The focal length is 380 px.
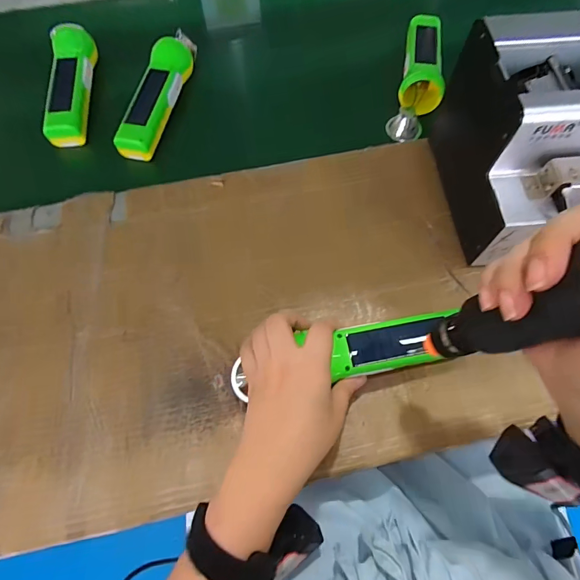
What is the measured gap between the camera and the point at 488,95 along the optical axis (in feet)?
1.231

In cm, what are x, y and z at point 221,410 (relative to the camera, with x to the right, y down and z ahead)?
(-6.2, 10.9, 34.4)

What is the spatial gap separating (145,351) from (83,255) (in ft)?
0.444

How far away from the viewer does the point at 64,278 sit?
39.8cm

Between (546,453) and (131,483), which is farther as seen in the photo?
(131,483)

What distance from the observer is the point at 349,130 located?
3.547 feet

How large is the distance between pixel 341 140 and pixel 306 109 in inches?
5.17

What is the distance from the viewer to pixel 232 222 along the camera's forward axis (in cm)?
42.4

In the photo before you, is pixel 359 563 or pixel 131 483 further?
pixel 131 483

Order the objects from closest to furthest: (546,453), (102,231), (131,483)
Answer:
(546,453) < (131,483) < (102,231)

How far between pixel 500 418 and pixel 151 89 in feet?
1.709

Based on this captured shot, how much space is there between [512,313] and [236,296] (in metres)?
0.264

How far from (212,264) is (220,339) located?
84mm

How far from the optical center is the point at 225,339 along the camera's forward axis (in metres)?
0.368

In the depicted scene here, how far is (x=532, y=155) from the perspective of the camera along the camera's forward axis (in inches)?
13.39

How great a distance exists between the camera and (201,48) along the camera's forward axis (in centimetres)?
81.7

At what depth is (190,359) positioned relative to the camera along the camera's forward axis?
0.360 m

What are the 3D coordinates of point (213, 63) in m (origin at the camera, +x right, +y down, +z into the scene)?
(-0.171, -0.504, 0.848)

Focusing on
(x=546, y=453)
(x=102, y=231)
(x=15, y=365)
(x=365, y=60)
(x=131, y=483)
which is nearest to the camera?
(x=546, y=453)

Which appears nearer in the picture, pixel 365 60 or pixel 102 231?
pixel 102 231

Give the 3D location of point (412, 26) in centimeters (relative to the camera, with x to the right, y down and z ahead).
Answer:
(17.1, -36.7, 53.1)

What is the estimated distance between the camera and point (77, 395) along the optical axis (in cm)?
35.1

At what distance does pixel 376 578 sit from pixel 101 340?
303mm
